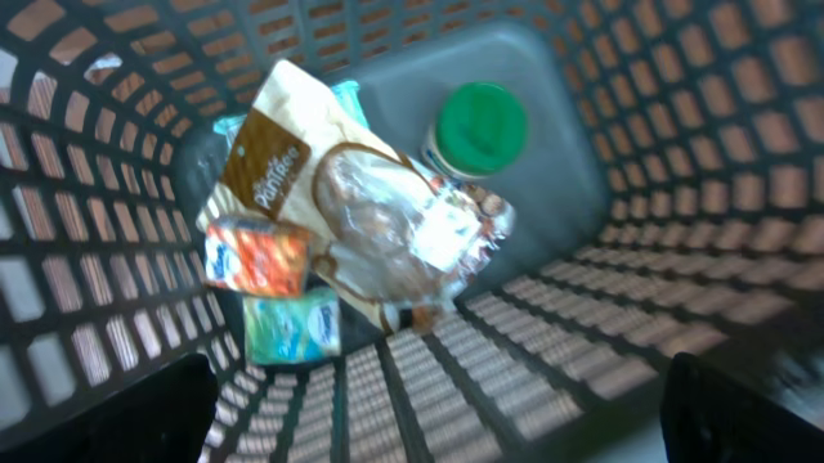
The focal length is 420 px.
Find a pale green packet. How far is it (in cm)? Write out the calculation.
Position in the image: (292, 329)
Edge pixels: (246, 333), (337, 321)
Size in pixels = sqrt((337 - 246)^2 + (333 - 321)^2) = 92 px
Actual size: about 7.1 cm
Depth = focal length * actual size / size in pixels = 420 * 7.1 / 92 = 32.4 cm
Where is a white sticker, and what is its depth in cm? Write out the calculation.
Position in the image: (447, 230)
Edge pixels: (424, 260), (460, 209)
Size in pixels = sqrt((460 - 424)^2 + (260 - 209)^2) = 62 px
Actual size: about 5.1 cm
Depth = focal length * actual size / size in pixels = 420 * 5.1 / 62 = 34.5 cm
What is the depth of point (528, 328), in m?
0.265
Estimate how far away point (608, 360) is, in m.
0.192
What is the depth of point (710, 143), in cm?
28.2
